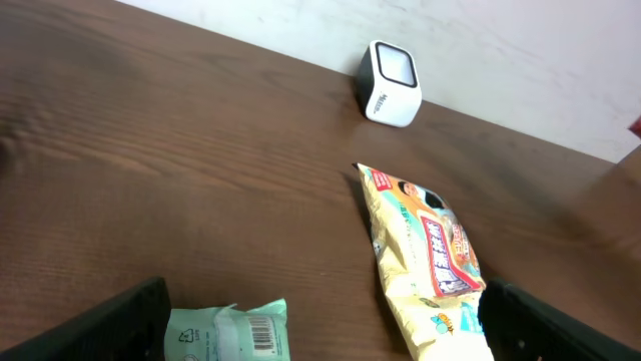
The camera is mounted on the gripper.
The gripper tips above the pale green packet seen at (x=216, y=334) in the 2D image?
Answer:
yes
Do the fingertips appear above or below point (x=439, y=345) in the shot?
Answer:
above
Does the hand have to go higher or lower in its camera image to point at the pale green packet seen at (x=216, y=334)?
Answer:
down
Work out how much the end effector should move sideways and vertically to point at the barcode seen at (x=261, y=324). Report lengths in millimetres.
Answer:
38 to the left, 101 down
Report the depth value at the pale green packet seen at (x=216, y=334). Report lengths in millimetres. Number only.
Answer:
190
